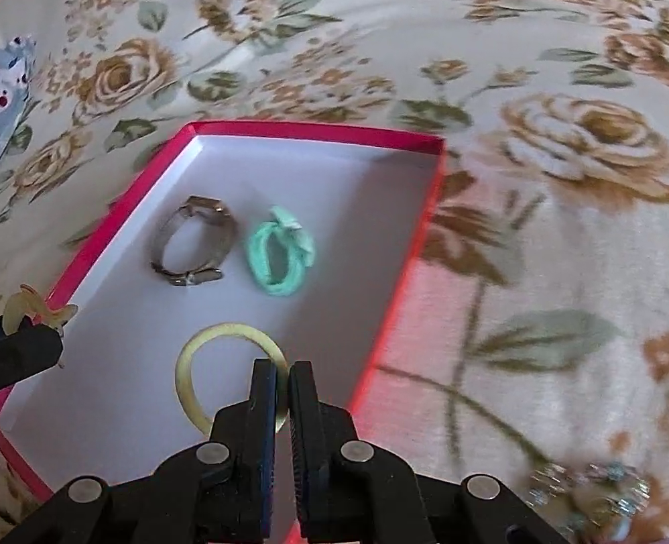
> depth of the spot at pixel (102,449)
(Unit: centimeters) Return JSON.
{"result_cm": 19.3}
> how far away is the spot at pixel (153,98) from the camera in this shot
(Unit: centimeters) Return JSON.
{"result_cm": 41.6}
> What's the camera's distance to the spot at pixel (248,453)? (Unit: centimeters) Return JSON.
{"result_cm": 7.9}
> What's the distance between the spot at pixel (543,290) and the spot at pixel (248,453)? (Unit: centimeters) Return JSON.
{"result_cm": 17.2}
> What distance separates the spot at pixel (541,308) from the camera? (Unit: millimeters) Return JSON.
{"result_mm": 189}
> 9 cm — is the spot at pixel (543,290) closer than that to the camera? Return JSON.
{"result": false}
